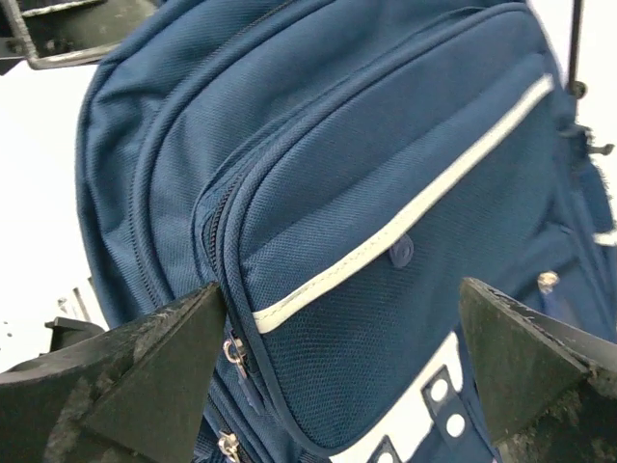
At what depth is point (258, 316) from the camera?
5.34 inches

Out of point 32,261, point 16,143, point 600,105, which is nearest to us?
point 600,105

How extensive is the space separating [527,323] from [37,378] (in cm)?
9.6

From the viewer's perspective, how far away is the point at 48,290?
776 mm

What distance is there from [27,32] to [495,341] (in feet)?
0.84

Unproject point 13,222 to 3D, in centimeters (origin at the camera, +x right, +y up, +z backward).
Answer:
(-46.5, 1.4, -69.6)

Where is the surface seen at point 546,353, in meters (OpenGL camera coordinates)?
(0.048, -0.025, -0.080)

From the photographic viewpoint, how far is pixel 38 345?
1.549 ft

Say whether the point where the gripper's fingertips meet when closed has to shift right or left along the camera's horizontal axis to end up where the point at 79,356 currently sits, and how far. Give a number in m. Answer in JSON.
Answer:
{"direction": "left", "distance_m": 0.056}

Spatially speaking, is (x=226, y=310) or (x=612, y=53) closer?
(x=226, y=310)

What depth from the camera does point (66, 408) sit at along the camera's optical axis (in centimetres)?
6.7

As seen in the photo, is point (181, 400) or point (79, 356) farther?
point (181, 400)

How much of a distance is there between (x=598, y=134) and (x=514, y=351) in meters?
0.66

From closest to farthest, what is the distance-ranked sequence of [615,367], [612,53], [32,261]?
[615,367], [612,53], [32,261]

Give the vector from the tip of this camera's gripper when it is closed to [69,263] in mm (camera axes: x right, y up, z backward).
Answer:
(-434, -38, -626)

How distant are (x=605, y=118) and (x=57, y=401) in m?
0.77

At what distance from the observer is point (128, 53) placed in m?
0.17

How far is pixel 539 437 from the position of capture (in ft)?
0.27

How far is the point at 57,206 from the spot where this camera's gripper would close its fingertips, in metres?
0.72

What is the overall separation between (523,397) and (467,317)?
46mm

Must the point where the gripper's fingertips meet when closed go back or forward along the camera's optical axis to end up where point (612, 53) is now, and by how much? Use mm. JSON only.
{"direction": "forward", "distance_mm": 393}

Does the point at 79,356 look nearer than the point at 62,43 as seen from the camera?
Yes

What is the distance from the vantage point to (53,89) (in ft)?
2.14

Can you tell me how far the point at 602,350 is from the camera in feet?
0.25

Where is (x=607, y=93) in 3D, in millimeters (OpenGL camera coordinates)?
(446, 207, -582)

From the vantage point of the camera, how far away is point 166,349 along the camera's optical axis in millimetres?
102
